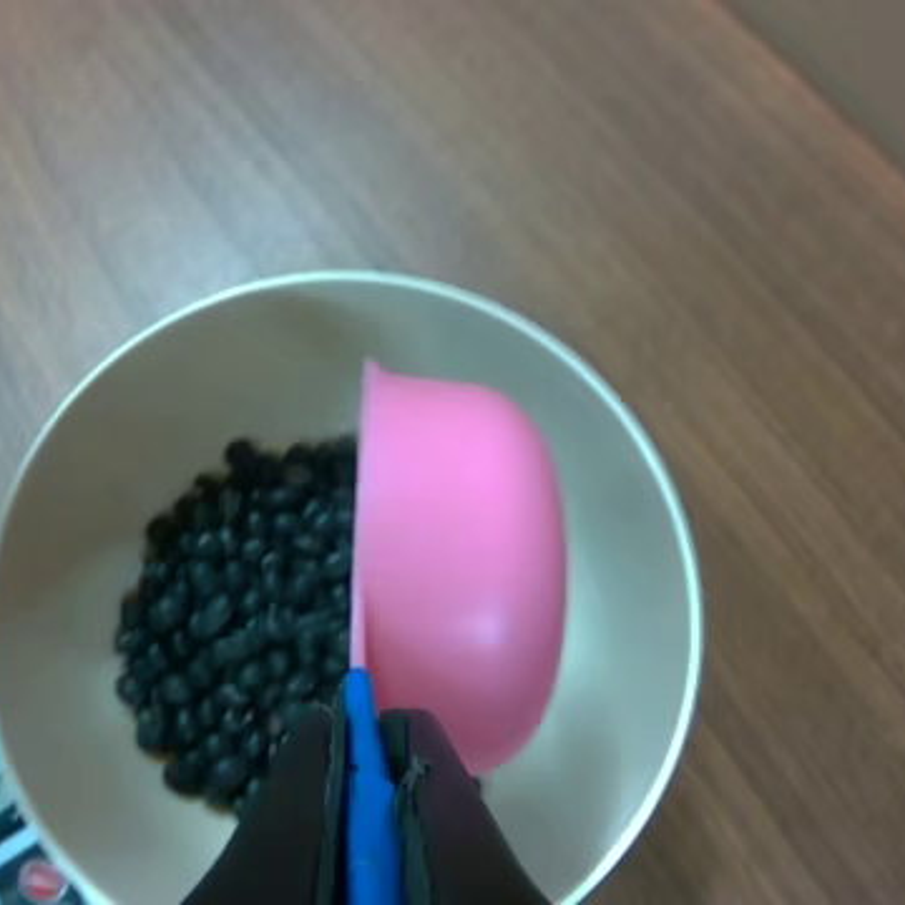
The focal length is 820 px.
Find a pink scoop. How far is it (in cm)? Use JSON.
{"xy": [456, 566], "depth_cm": 12.8}
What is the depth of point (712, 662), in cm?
28.3
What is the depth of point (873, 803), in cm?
26.6
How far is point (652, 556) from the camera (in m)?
0.203
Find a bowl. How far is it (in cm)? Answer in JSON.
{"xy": [619, 554], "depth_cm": 21.6}
